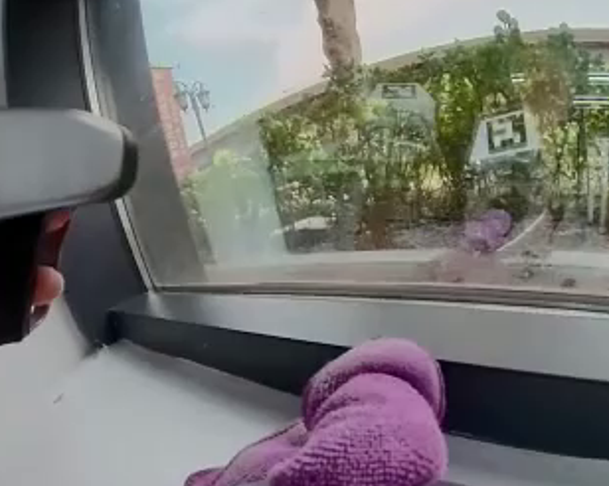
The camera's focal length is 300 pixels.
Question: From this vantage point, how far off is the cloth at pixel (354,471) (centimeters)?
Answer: around 6 cm

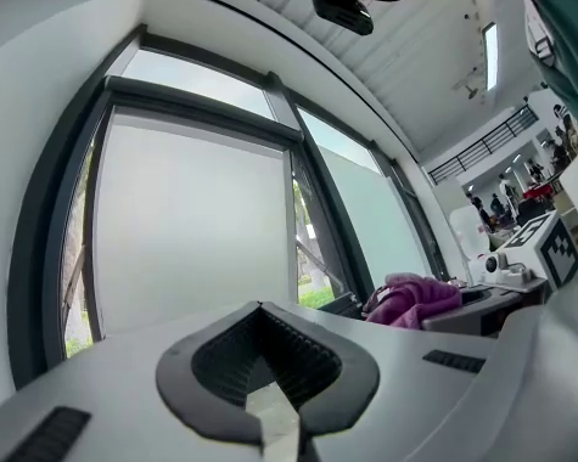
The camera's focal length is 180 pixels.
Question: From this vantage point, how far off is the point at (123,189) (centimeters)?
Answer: around 41 cm

